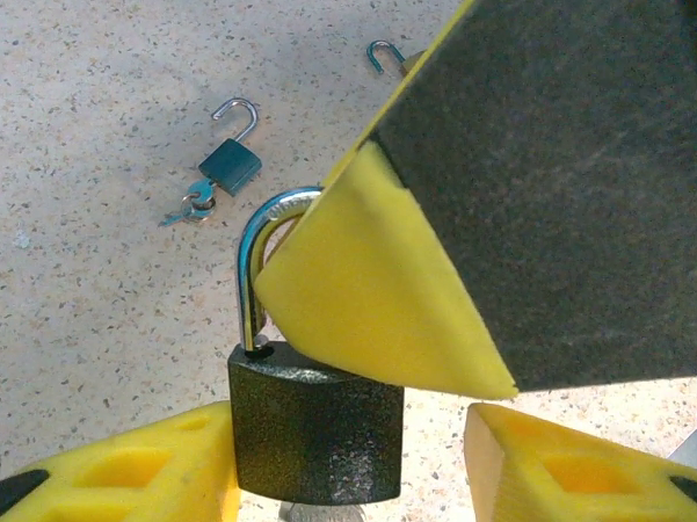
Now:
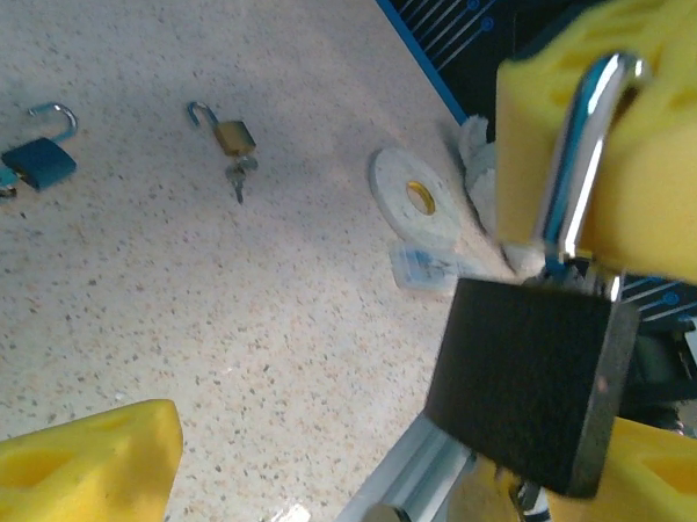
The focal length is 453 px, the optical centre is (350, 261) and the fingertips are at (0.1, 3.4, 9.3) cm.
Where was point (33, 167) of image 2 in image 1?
[223, 174]
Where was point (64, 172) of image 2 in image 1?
[252, 169]
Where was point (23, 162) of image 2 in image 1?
[215, 171]
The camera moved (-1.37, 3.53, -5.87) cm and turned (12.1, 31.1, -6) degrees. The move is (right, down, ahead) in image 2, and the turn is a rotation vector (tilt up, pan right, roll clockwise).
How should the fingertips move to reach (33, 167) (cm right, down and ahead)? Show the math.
Same point in image 1: (223, 174)
Lens distortion: small
Without the rotation = (223, 174) rotated by (-12.1, -31.1, 6) degrees = (-112, 225)
Shift in x = -112 - 33 = -145 px
Pixels from centre = -112 - 350 = -462 px
Depth = (focal length · move right - pixels from centre · move ahead) / shift = (453 · (-1.37) - (-462) · (-5.87)) / (-145) = (-620.61 - 2711.94) / (-145) = -3332.55 / (-145) = 23.0 cm
Right of the camera ≈ -16.3 cm
Down from the camera ≈ -4.8 cm
Offset = (right, down, depth) - fingertips = (-16.3, -4.8, 23.0) - (0.1, 3.4, 9.3) = (-16.4, -8.2, 13.7) cm
Would the fingertips close on that exact spot? no
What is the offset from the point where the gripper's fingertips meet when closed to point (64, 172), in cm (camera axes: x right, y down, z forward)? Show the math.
Same point in image 1: (252, 169)
Lens distortion: small
Without the rotation = (252, 169) rotated by (-12.1, -31.1, 6) degrees = (-59, 226)
Shift in x = -59 - 64 = -123 px
Pixels from centre = -59 - 350 = -409 px
Depth = (focal length · move right - pixels from centre · move ahead) / shift = (453 · (-1.37) - (-409) · (-5.87)) / (-123) = (-620.61 - 2400.83) / (-123) = -3021.44 / (-123) = 24.6 cm
Right of the camera ≈ -15.7 cm
Down from the camera ≈ -4.9 cm
Offset = (right, down, depth) - fingertips = (-15.7, -4.9, 24.6) - (0.1, 3.4, 9.3) = (-15.8, -8.3, 15.3) cm
Would the fingertips close on that exact spot? no
